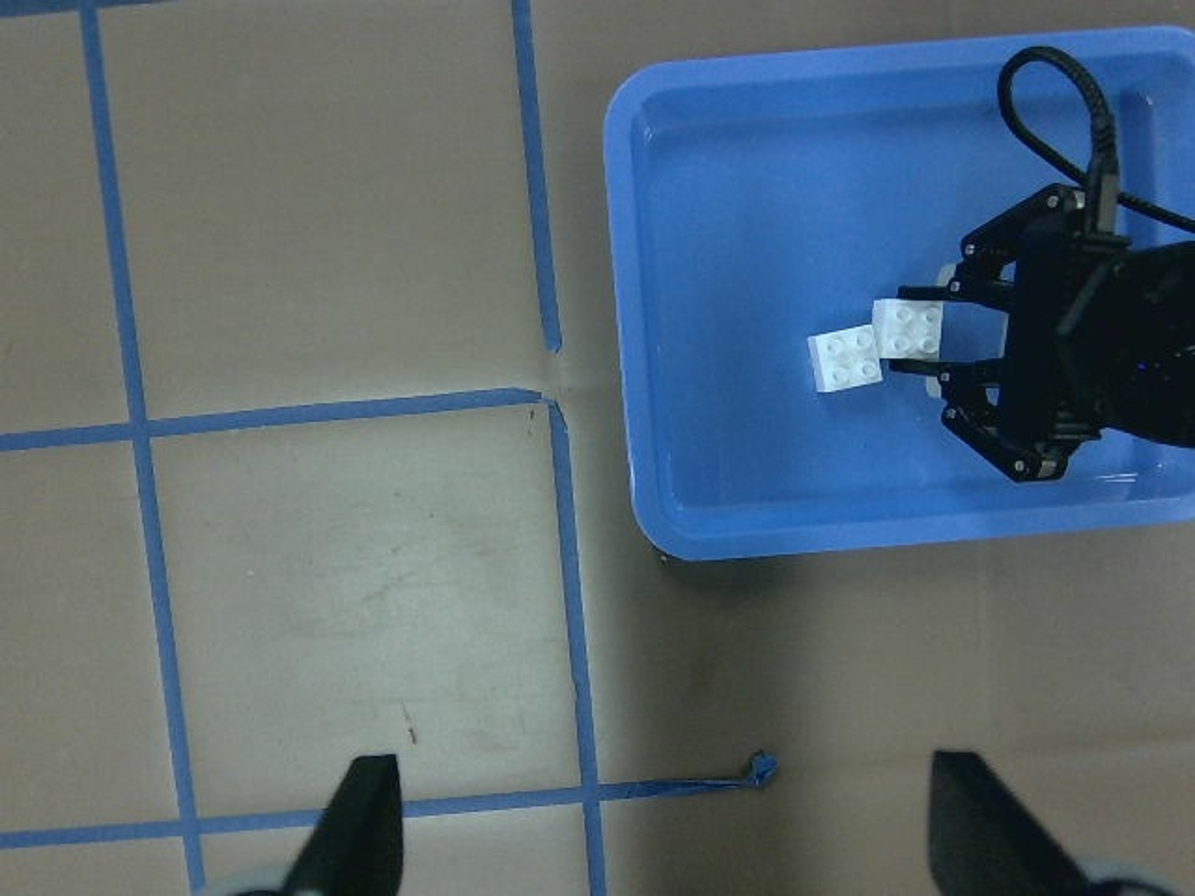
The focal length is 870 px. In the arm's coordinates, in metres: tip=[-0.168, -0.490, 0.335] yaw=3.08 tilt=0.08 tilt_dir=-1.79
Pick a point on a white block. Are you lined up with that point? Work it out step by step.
White block: pixel (844, 355)
Where the gripper would land: (622, 528)
Error right in the picture ≈ 0.123 m
Error up in the picture ≈ 0.097 m
Picture right, in the arm's axes = (cos(yaw), sin(yaw)) = (cos(3.08), sin(3.08)) = (-0.998, 0.062)
Picture up, in the arm's axes = (-sin(yaw), cos(yaw)) = (-0.062, -0.998)
Move = error right × picture right + error up × picture up = 0.123 × (-0.998, 0.062) + 0.097 × (-0.062, -0.998) = (-0.129, -0.089) m
Target = tip + move = (-0.168, -0.490) + (-0.129, -0.089) = (-0.297, -0.579) m
Length of the move = √((-0.129)² + (-0.089)²) = 0.157 m
Lined up (within 0.02 m)? 0.157 ≥ 0.02, so no
